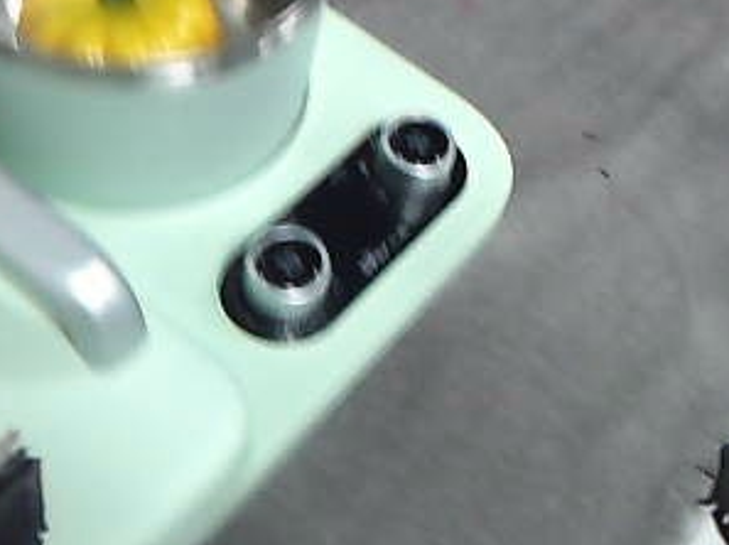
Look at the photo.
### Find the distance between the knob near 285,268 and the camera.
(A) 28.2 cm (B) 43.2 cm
(B) 43.2 cm

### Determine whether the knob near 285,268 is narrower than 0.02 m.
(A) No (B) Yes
(A) No

